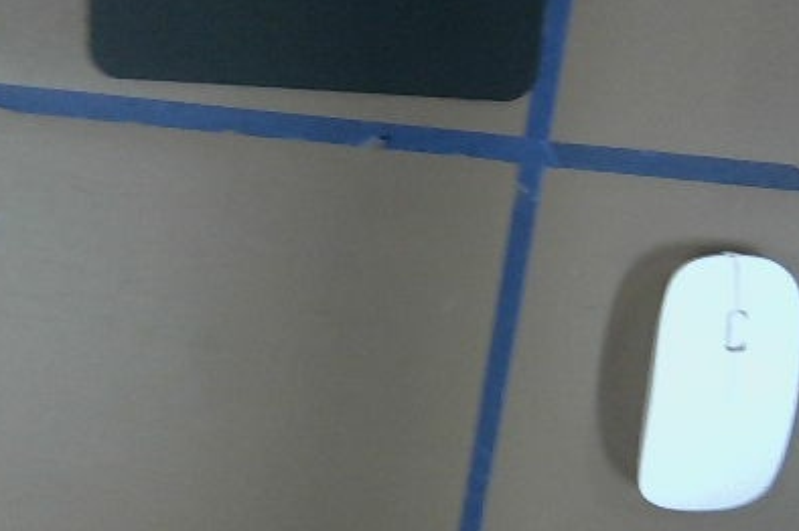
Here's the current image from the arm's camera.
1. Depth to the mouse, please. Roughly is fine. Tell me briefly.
Depth: 369 millimetres.
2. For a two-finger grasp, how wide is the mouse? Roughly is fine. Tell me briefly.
About 59 millimetres, judging by the image.
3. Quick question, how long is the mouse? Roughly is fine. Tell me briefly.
109 millimetres, roughly.
